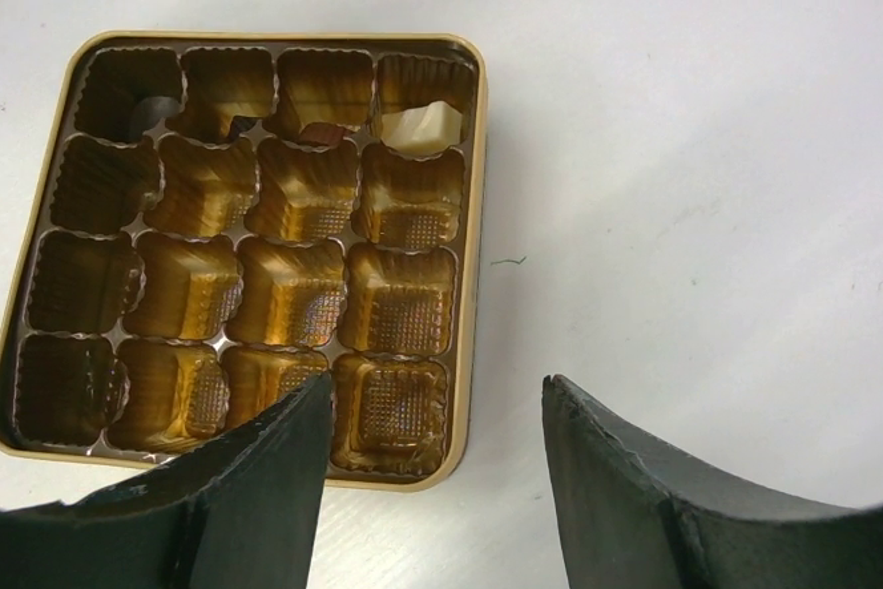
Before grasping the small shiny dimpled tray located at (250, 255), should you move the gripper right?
no
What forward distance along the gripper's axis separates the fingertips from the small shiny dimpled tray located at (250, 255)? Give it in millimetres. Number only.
87
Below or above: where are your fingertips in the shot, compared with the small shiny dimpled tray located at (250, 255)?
below
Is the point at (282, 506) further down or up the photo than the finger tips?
down
